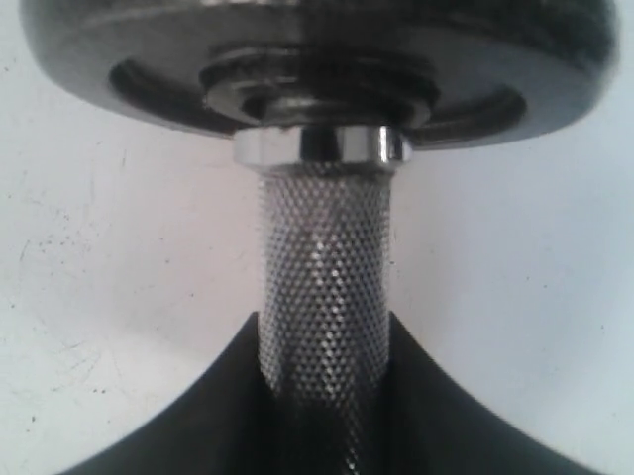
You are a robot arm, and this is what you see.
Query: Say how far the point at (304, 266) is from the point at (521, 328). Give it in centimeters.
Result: Approximately 9.5 cm.
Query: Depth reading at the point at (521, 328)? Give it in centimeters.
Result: Approximately 14.8 cm.
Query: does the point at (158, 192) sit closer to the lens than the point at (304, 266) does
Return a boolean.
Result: False
